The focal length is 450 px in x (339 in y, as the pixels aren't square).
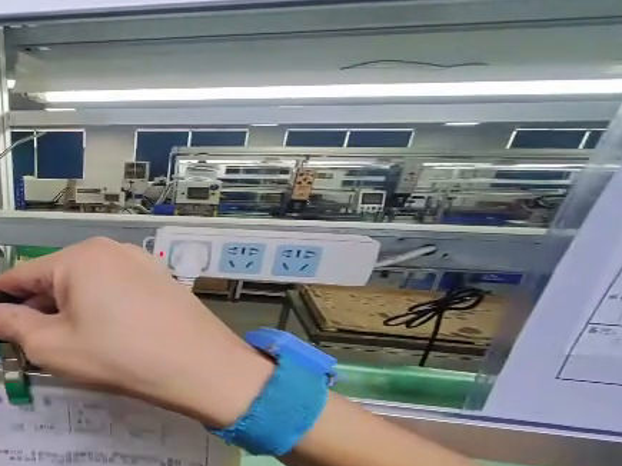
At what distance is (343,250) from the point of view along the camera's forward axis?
398 mm

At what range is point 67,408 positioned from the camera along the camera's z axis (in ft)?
0.63

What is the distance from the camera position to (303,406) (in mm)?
141

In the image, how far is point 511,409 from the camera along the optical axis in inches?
9.46

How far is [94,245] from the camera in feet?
0.53

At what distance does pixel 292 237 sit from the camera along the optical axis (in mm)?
399

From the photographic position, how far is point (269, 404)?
0.14 m

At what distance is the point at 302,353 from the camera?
0.17m
